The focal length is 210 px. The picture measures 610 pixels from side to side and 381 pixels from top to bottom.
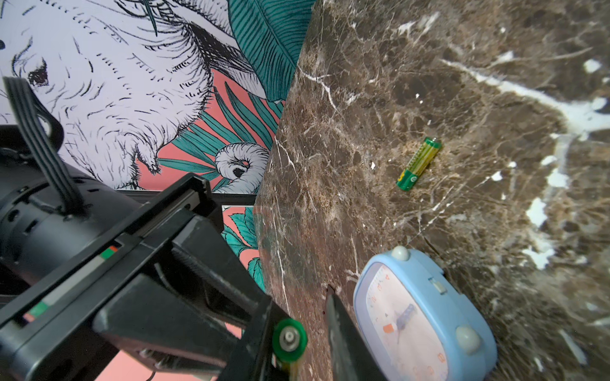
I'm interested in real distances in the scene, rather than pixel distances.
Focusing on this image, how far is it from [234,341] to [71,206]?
98 mm

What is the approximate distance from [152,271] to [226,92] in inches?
20.75

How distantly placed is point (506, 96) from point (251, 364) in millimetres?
203

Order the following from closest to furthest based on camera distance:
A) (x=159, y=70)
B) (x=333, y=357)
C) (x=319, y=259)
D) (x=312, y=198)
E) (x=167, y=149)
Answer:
(x=333, y=357), (x=319, y=259), (x=312, y=198), (x=159, y=70), (x=167, y=149)

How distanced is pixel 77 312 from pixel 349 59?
0.338m

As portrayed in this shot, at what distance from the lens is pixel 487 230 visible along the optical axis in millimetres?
150

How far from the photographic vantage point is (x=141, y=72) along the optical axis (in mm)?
461

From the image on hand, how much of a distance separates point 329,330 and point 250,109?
58.0cm

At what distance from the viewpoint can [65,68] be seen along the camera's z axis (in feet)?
1.380

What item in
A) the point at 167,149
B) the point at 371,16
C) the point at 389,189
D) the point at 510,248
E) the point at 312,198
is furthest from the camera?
the point at 167,149

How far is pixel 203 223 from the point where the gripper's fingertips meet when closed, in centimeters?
5.9

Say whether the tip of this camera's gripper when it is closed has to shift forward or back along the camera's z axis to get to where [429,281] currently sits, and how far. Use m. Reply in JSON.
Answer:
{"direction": "forward", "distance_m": 0.055}

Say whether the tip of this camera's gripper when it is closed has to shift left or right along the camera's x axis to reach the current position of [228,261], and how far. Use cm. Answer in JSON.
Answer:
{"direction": "left", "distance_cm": 3.4}

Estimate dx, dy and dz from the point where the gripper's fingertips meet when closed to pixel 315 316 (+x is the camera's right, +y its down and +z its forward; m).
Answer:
(0.025, 0.153, 0.257)

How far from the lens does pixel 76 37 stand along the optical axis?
1.298 ft

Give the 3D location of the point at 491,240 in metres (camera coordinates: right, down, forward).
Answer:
(0.133, 0.036, 0.148)

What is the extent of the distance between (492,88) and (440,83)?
0.040m

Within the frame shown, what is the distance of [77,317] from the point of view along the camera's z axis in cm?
7.2

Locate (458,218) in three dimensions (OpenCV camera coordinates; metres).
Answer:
(0.124, 0.025, 0.167)

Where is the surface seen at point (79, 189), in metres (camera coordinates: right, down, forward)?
(-0.118, 0.002, 0.114)

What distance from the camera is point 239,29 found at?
459 millimetres

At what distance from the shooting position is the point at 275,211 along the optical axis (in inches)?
21.40

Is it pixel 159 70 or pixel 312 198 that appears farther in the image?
pixel 159 70

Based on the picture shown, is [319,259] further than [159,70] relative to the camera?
No

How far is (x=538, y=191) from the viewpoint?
129 millimetres

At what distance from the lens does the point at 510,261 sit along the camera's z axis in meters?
0.139

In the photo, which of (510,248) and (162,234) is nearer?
(162,234)
